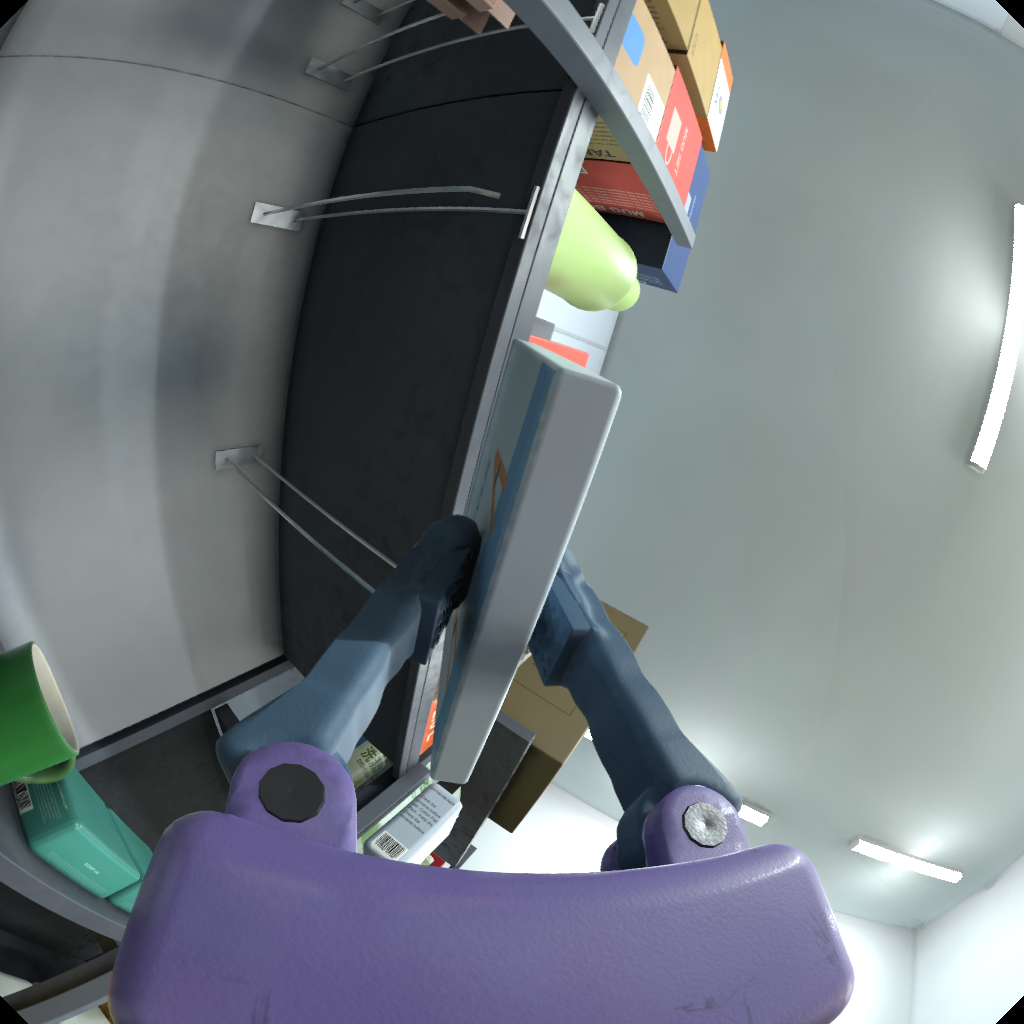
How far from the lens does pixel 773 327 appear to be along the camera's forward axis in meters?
1.254

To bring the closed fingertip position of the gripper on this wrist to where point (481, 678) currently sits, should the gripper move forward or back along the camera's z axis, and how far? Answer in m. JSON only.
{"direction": "back", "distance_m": 0.032}

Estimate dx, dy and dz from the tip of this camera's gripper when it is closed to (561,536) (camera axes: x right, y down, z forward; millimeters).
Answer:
(15, -12, -49)

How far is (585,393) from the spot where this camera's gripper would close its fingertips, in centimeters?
7.5

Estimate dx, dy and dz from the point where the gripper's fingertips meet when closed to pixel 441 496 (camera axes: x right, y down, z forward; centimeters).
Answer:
(-5.6, -3.0, 23.3)

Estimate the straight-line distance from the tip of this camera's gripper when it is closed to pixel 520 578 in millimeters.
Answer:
46

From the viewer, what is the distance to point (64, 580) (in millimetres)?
280

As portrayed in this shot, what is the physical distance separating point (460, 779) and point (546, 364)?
5.17 inches

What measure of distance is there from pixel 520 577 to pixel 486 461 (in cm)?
10.0

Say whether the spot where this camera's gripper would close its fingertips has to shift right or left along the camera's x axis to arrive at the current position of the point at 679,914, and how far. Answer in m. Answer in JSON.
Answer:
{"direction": "right", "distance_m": 0.024}

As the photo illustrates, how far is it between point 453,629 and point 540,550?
8.0 centimetres

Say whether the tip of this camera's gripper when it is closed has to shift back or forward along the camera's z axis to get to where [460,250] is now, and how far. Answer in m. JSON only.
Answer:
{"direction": "forward", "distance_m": 0.169}

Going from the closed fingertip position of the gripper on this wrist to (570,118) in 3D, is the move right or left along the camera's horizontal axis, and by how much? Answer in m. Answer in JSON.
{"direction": "right", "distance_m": 0.049}

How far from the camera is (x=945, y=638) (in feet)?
3.403

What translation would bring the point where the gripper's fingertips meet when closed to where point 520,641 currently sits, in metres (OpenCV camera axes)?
(0.007, 0.014, -0.038)

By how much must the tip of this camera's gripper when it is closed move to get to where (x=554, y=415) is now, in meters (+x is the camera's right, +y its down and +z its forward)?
(0.013, -0.034, -0.060)

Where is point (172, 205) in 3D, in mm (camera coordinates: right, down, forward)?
(-327, -295, 237)

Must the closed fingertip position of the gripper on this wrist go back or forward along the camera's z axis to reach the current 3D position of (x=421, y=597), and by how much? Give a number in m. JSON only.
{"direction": "back", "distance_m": 0.042}

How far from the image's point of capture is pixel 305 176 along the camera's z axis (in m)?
0.335

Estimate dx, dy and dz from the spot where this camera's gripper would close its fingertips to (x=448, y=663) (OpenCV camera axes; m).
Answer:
(-0.017, 0.037, 0.008)
